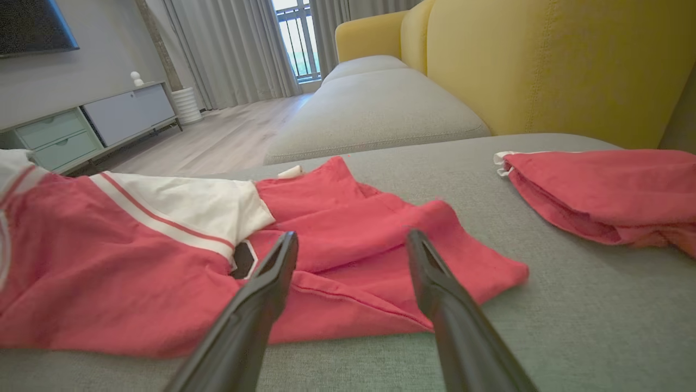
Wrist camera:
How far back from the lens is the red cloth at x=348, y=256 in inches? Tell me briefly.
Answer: Roughly 8.2 inches.
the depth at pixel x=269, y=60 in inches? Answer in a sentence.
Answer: It's about 133.6 inches away.
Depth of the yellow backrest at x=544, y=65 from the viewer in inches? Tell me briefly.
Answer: Close to 18.3 inches.
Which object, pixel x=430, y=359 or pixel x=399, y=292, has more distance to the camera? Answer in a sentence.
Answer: Pixel x=399, y=292 is further away.
